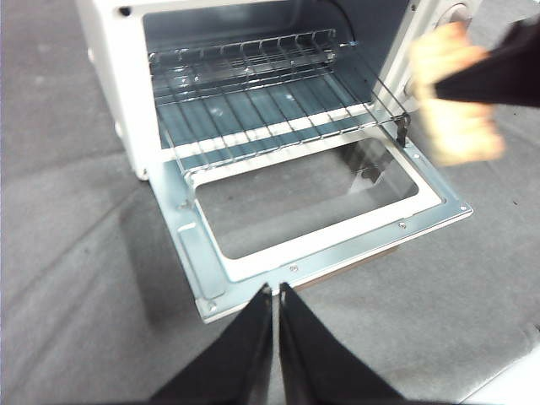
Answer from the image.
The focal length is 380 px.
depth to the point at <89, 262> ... 345 mm
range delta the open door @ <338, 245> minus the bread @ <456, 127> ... 131 mm
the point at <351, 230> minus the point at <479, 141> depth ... 145 mm
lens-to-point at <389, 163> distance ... 476 mm
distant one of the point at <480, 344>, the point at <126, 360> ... the point at <480, 344>
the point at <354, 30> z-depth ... 423 mm
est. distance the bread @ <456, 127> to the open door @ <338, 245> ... 160 mm
